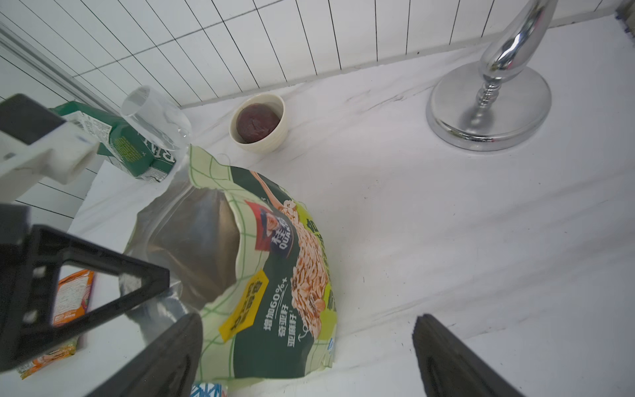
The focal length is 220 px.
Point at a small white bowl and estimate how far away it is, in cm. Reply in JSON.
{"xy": [263, 146], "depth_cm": 39.5}
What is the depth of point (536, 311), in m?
0.234
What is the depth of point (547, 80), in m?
0.331
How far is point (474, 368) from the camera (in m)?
0.062
